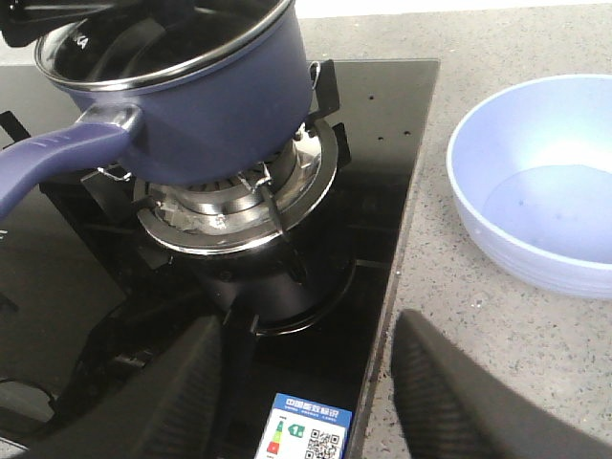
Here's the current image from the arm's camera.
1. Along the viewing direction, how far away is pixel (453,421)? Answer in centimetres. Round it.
about 8 centimetres
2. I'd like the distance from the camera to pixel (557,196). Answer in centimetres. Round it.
about 32 centimetres
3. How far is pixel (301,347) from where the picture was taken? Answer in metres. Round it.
about 0.29 metres
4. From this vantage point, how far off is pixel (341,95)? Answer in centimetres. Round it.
about 46 centimetres
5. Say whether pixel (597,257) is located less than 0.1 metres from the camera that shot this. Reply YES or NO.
NO
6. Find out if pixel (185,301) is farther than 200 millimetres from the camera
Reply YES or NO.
YES
